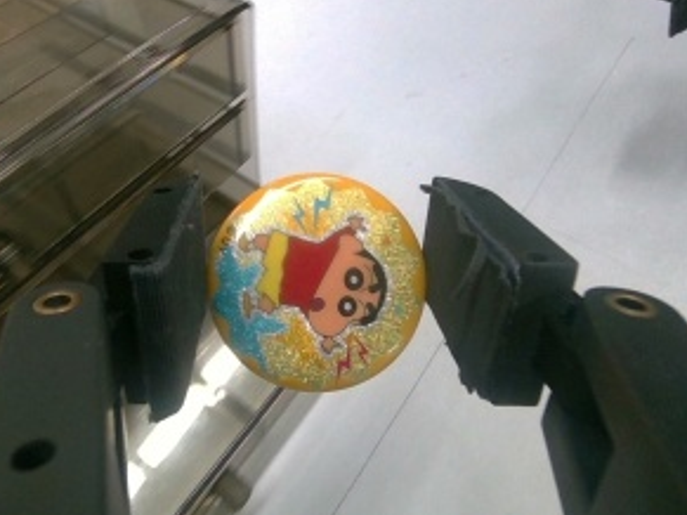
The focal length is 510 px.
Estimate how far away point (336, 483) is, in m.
0.181
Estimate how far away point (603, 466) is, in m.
0.069
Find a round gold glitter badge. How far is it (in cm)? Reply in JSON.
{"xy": [317, 277], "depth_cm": 9.6}
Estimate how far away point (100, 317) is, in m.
0.074
